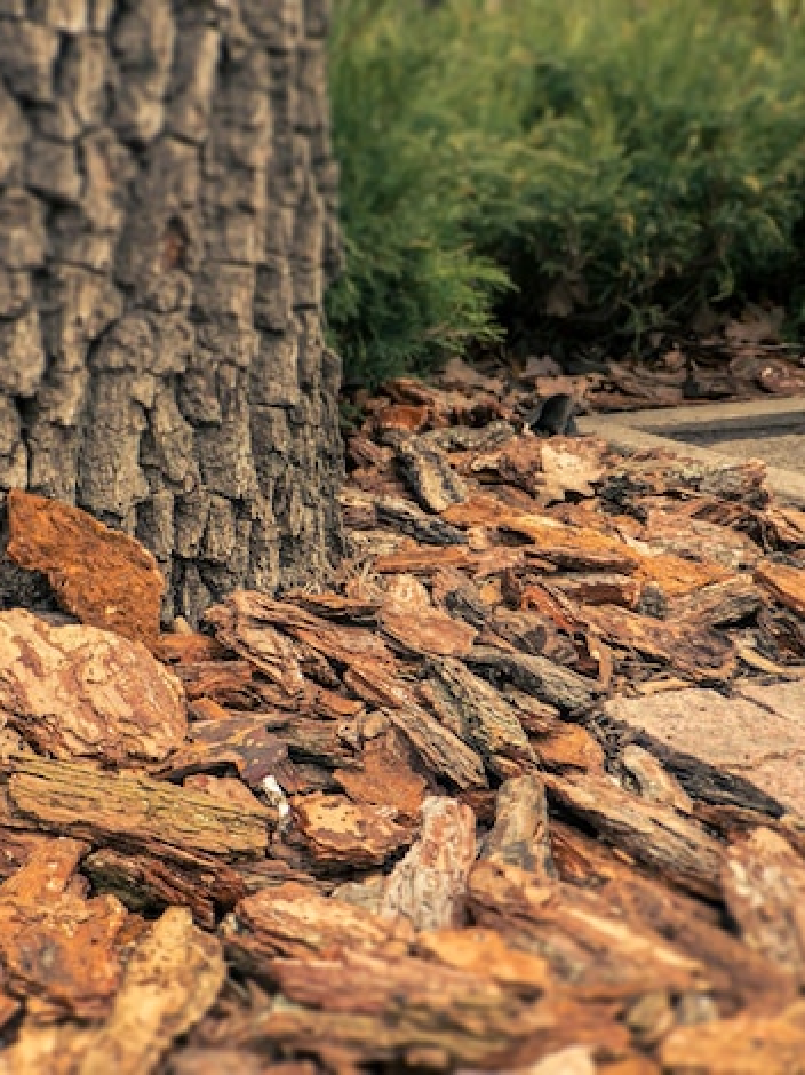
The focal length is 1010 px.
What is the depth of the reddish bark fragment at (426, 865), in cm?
47.2
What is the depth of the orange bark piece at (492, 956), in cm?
39.8
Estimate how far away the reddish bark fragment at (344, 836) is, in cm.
51.1
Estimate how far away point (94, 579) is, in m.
0.618
